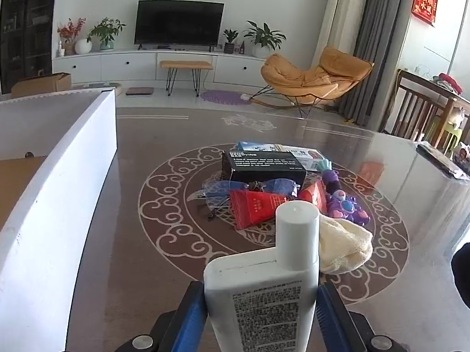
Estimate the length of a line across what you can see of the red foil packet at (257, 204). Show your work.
True size ≈ 3.5 cm
Edges: (257, 192), (257, 223)
Size in the image = 223 - 192 = 31 px
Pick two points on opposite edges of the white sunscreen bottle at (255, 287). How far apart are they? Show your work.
True size ≈ 4.6 cm
Edges: (204, 287), (316, 288)
Size in the image = √((316 - 204)² + (288 - 287)²) = 112 px
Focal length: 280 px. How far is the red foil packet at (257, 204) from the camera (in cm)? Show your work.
Distance = focal length · true size / size in the image = 280 · 3.5 / 31 = 31.6 cm
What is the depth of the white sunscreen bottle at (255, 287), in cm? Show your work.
Distance = focal length · true size / size in the image = 280 · 4.6 / 112 = 11.5 cm
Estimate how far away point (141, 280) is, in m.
0.23
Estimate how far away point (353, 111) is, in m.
2.59
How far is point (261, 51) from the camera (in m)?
2.57
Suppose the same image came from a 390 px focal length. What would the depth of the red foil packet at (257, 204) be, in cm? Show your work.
Distance = focal length · true size / size in the image = 390 · 3.5 / 31 = 44.0 cm
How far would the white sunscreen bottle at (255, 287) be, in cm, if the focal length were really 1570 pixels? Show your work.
Distance = focal length · true size / size in the image = 1570 · 4.6 / 112 = 64.5 cm
